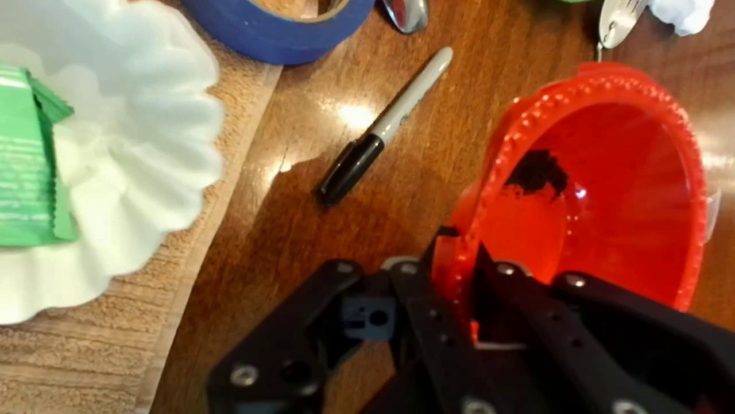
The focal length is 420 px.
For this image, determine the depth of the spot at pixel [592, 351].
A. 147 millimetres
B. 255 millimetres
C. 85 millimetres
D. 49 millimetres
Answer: C
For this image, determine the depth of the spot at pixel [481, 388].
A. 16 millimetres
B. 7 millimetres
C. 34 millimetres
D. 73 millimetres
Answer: D
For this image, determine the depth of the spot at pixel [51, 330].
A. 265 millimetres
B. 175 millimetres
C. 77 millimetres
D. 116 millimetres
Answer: B
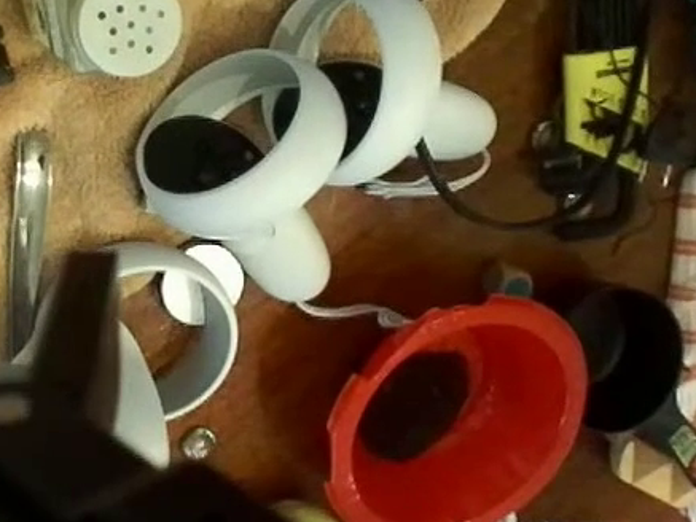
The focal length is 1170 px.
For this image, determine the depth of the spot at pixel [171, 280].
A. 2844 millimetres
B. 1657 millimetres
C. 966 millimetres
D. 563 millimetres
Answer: D
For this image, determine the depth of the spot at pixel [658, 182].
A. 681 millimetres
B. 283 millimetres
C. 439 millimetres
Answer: A
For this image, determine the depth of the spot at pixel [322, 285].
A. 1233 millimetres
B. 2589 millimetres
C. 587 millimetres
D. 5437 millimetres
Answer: C
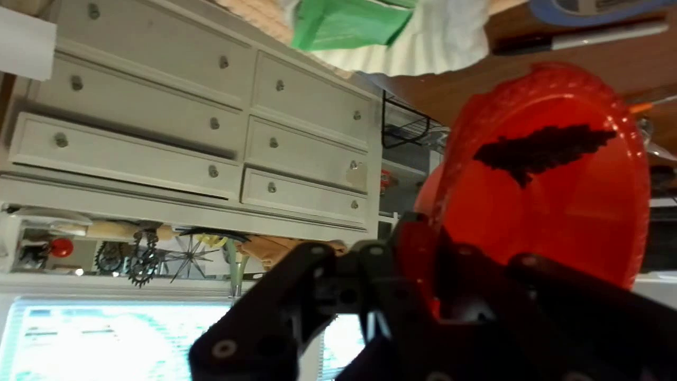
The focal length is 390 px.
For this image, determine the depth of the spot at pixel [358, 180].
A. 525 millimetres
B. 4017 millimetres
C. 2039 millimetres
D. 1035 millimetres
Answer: C
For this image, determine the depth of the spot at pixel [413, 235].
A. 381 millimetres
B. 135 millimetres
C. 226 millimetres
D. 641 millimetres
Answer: B
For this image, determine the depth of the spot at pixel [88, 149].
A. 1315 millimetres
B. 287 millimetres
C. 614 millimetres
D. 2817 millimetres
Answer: A
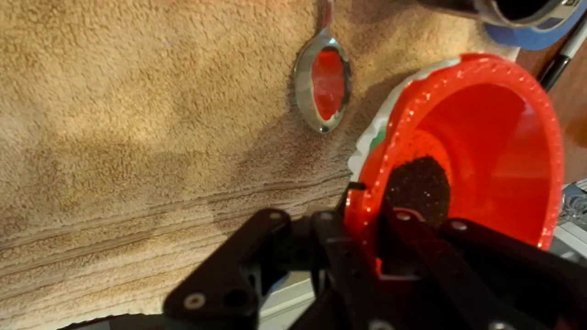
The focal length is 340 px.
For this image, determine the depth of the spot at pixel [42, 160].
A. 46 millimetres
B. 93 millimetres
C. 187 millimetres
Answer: C
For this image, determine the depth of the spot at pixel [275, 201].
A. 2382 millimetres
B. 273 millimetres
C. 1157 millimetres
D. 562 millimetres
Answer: B
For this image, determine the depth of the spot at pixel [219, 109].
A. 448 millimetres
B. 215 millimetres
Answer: B
